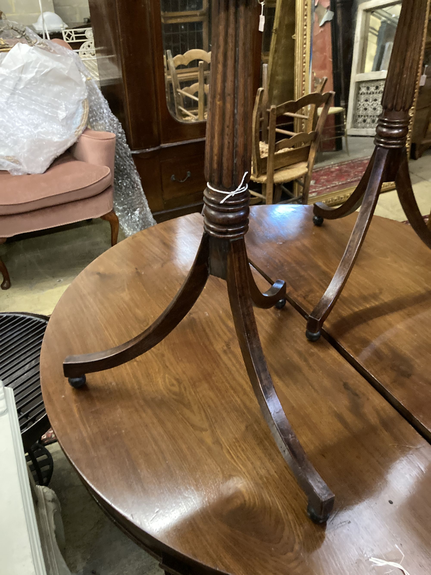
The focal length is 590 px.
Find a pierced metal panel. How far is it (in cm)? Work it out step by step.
Position in the image: (368, 103)
Endpoints: (363, 127), (374, 80)
Size in the image = sqrt((374 - 363)**2 + (127 - 80)**2) = 48 px
Actual size ~ 41.3 cm
Distance = focal length * actual size / size in the image = 590 * 41.3 / 48 = 507.6 cm
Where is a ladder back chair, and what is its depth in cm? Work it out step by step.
Position in the image: (288, 148)
Endpoints: (267, 203), (308, 94)
Size in the image = sqrt((308 - 267)**2 + (203 - 94)**2) = 116 px
Actual size ~ 88.4 cm
Distance = focal length * actual size / size in the image = 590 * 88.4 / 116 = 449.6 cm
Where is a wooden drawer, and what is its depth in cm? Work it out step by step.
Position in the image: (182, 176)
Endpoints: (162, 187), (203, 165)
Size in the image = sqrt((203 - 162)**2 + (187 - 165)**2) = 47 px
Actual size ~ 36.4 cm
Distance = focal length * actual size / size in the image = 590 * 36.4 / 47 = 456.9 cm
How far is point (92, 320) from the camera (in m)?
2.45
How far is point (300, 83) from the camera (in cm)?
473.3
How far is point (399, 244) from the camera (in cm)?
274.0
